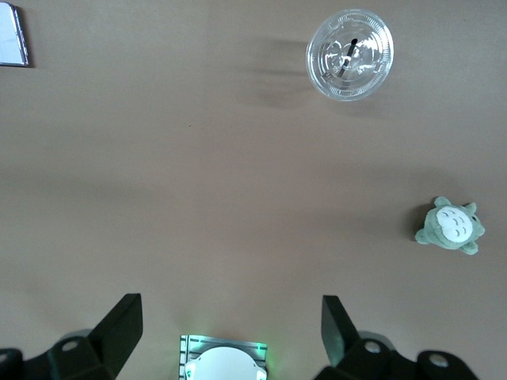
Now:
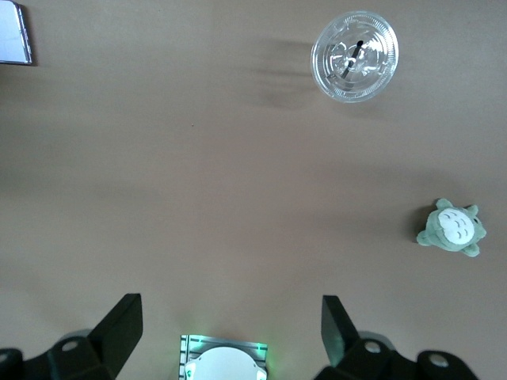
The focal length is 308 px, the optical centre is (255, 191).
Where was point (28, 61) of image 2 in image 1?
[25, 63]
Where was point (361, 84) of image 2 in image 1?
[357, 82]
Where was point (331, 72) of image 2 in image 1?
[326, 71]
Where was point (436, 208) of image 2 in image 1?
[435, 206]
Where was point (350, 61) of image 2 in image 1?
[346, 59]
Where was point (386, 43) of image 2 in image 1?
[381, 41]
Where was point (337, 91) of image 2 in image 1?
[333, 90]
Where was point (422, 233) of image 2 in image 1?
[421, 231]
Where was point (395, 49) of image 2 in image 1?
[390, 47]
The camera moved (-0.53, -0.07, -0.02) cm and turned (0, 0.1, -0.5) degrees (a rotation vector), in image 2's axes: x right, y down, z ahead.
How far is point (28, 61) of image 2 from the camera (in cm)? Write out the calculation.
In image 1: (25, 63)
Lens distortion: small
Without the rotation = (25, 63) rotated by (0, -0.1, 0.5) degrees = (25, 61)
Shift in x = 25 - 28 = -3 px, too small to triangulate
Estimated depth ≈ 48.5 cm
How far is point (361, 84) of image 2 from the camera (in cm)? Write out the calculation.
In image 1: (357, 82)
Lens distortion: small
Without the rotation = (357, 82) rotated by (0, -0.1, 0.5) degrees = (357, 83)
Shift in x = 357 - 361 = -4 px, too small to triangulate
Estimated depth ≈ 36.1 cm
